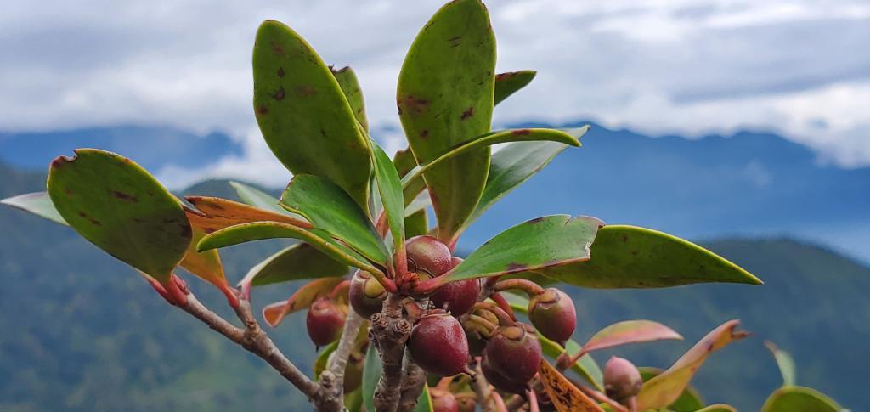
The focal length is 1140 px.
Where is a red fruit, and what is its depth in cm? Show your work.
Position in the image: (438, 344)
Endpoints: (423, 316), (456, 374)
Size in pixels = sqrt((456 - 423)^2 + (374 - 316)^2) = 67 px
Real size ≈ 1.4 cm
Depth = focal length * real size / size in pixels = 1140 * 1.4 / 67 = 23.8 cm
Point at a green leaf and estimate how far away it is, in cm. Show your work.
Position in the image: (647, 262)
Endpoints: (534, 270), (760, 281)
Size in pixels = sqrt((760 - 534)^2 + (281 - 270)^2) = 226 px
Real size ≈ 5.0 cm
Depth = focal length * real size / size in pixels = 1140 * 5.0 / 226 = 25.2 cm
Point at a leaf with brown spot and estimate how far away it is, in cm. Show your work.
Position in the image: (629, 335)
Endpoints: (583, 345), (678, 333)
Size in pixels = sqrt((678 - 583)^2 + (345 - 333)^2) = 96 px
Real size ≈ 2.8 cm
Depth = focal length * real size / size in pixels = 1140 * 2.8 / 96 = 33.2 cm
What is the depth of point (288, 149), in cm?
25.4
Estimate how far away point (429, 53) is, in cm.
25.6
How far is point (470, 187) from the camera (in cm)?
27.6
